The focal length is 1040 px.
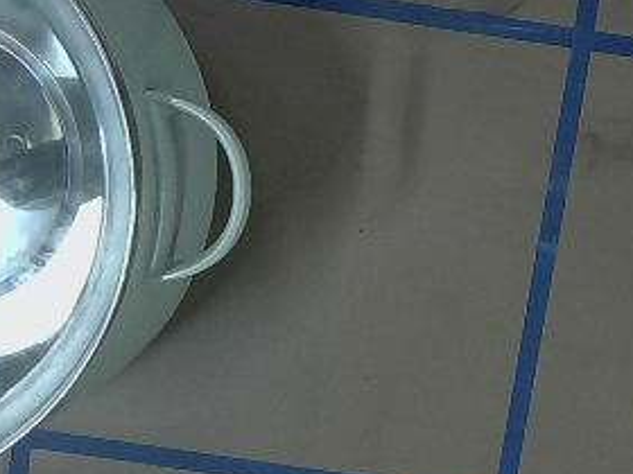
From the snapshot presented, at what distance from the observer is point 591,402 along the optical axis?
51.8 cm

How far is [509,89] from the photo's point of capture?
19.60 inches

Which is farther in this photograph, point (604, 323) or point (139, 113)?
point (604, 323)

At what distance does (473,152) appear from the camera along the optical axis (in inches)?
19.89

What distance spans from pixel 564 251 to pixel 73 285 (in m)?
0.228

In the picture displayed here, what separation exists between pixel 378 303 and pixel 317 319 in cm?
3.1

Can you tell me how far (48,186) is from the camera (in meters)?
0.480

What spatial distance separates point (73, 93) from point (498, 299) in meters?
0.221

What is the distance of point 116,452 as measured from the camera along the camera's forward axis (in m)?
0.554

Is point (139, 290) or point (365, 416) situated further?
point (365, 416)

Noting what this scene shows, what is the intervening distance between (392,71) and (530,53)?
68mm

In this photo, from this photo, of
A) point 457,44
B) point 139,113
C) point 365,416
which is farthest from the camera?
point 365,416

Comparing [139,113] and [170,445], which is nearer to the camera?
[139,113]

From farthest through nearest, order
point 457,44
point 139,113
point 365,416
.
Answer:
point 365,416
point 457,44
point 139,113

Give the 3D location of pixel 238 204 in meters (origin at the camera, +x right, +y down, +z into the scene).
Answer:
(-0.029, -0.013, 0.400)

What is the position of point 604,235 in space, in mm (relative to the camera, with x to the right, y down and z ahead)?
(142, 0, 503)

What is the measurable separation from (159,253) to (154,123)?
0.050 m

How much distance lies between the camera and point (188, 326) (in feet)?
1.765

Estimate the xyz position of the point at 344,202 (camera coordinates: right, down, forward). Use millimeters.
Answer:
(14, -17, 518)

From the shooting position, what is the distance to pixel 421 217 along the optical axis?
0.514m

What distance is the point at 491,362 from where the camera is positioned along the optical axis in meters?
0.521

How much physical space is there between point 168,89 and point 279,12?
101mm

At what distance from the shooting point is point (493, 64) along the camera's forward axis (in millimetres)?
497
